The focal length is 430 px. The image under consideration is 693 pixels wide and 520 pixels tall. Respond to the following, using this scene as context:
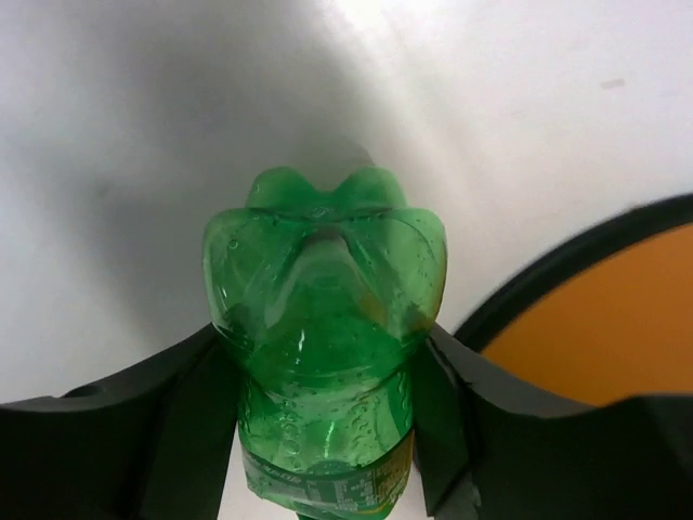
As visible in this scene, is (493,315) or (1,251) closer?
(1,251)

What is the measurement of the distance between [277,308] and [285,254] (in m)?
0.01

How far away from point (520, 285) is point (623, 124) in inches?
2.63

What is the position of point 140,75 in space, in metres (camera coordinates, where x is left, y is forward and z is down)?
(0.052, 0.105, -0.048)

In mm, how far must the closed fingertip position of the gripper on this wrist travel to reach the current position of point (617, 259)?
108

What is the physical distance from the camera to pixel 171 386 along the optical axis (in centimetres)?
7.9

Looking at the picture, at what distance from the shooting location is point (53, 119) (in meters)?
0.11

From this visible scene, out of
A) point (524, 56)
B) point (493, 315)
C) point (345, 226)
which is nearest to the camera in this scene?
point (345, 226)

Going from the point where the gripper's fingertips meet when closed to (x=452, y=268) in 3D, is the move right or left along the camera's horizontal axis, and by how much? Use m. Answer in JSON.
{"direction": "right", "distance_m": 0.047}

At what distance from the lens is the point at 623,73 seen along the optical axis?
132 millimetres

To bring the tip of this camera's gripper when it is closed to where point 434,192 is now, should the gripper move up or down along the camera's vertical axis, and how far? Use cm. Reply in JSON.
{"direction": "up", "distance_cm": 4.2}

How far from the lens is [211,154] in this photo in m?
0.12

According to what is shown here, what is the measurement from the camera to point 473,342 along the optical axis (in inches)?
6.76

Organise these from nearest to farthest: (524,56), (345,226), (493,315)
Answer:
(345,226) < (524,56) < (493,315)

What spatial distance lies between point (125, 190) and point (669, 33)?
16.9 centimetres

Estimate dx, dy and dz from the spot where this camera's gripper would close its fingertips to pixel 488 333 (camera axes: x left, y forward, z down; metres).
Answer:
(-0.063, 0.020, 0.010)

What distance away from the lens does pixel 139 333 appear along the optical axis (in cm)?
15.1

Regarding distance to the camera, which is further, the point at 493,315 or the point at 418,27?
the point at 493,315

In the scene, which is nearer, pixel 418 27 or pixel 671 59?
pixel 418 27

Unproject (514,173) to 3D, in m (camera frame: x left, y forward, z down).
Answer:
(-0.058, 0.145, -0.032)

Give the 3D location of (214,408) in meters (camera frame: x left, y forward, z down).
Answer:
(0.032, 0.103, 0.035)

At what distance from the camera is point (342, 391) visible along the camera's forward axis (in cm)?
10.2

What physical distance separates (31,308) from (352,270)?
11.3 cm

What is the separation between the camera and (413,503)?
0.904 feet

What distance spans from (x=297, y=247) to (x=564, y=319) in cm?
11.0

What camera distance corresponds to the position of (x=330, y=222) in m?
0.10
